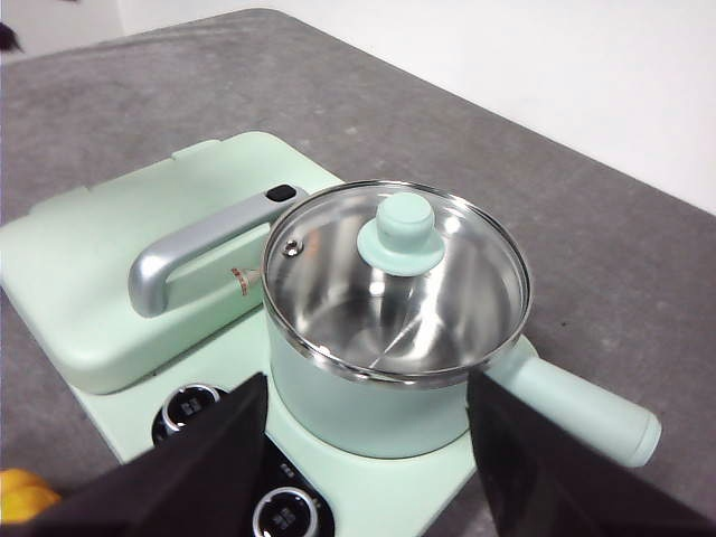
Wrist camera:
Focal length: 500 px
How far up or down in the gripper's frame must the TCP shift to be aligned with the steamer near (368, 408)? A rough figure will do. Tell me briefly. You'd move 94mm down.
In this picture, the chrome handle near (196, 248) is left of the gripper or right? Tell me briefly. The chrome handle near (196, 248)? left.
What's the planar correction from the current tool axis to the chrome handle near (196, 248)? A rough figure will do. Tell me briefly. It's 109mm left and 34mm down in the gripper's frame.
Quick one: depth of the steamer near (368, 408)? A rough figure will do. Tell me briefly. It's 266mm away.
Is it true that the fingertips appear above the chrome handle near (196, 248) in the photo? No.
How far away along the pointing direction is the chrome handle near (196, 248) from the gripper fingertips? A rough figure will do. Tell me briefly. 201mm in the pointing direction.
